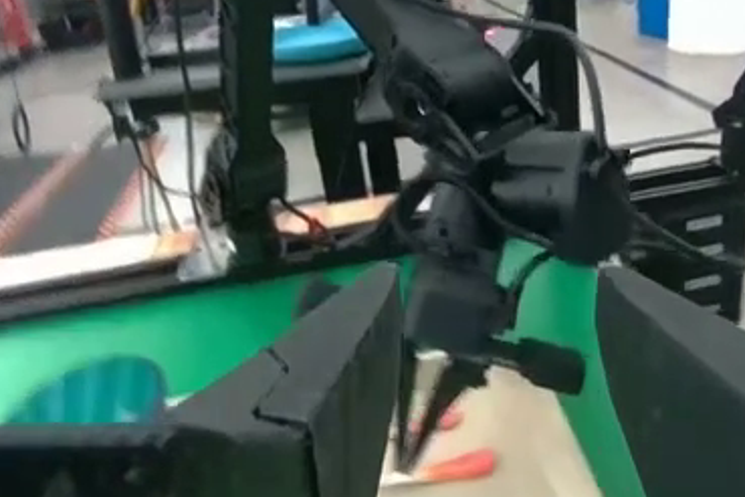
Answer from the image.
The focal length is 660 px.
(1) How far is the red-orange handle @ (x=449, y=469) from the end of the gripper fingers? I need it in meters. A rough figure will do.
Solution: 0.41 meters
